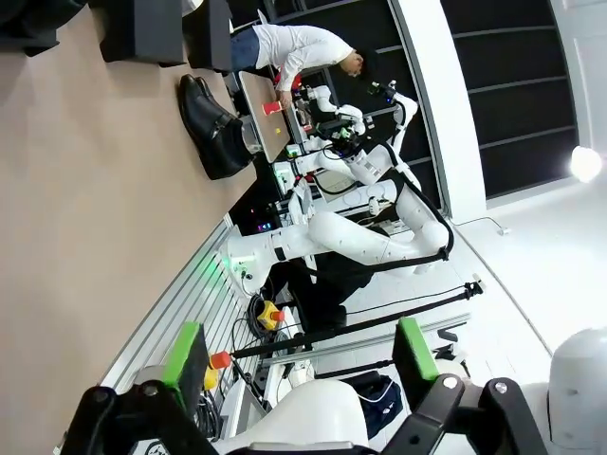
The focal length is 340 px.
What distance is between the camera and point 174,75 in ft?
2.378

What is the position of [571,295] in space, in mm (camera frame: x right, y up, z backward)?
(2239, -522, -2213)

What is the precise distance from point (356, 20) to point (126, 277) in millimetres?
4055

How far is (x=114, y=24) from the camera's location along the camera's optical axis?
17.13 inches

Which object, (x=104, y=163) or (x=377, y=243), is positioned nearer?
(x=104, y=163)

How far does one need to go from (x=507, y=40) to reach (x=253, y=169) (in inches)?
146.71

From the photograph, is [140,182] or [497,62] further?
[497,62]

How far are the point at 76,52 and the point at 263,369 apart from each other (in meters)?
1.005

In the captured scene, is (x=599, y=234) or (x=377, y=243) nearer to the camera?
(x=377, y=243)

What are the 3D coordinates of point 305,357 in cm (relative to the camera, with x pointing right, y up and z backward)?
(1.1, -44.0, -115.6)

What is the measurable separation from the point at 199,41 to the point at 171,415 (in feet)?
3.165

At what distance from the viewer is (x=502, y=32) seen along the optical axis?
3015mm

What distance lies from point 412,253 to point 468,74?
129.49 inches

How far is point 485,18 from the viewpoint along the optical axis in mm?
2989

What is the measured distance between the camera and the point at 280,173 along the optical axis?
2.134 meters

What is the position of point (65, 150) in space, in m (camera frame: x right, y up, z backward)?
(-0.304, 0.106, -0.359)

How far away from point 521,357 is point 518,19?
3.648m

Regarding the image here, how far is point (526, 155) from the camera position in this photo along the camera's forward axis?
350.8 centimetres

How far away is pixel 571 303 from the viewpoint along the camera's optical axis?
2.149 metres

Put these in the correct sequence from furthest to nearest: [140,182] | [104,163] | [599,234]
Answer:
[599,234] → [140,182] → [104,163]

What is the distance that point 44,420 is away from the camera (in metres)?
0.228

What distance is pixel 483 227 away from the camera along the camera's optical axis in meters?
3.531

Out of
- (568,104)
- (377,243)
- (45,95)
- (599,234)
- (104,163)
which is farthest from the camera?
(568,104)
